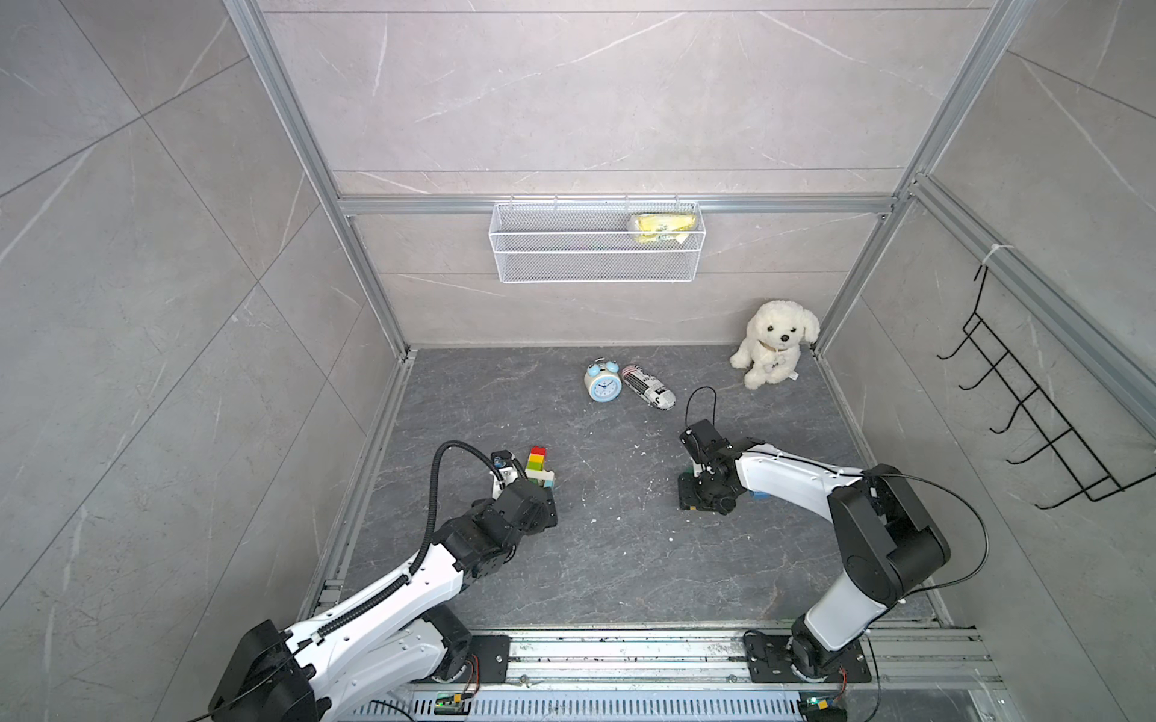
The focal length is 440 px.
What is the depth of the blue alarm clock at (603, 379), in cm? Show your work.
Edges: (603, 356), (603, 402)
Real size ≈ 11.7 cm
Size in pixels = 402 - 356 = 46 px
Depth = focal length × real size / size in pixels = 440 × 11.7 / 46 = 111.9 cm
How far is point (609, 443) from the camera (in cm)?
103.2
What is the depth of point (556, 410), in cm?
109.4
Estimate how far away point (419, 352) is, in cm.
123.0
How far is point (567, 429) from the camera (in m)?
1.060
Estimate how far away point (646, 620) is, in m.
0.795
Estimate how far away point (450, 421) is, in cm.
107.6
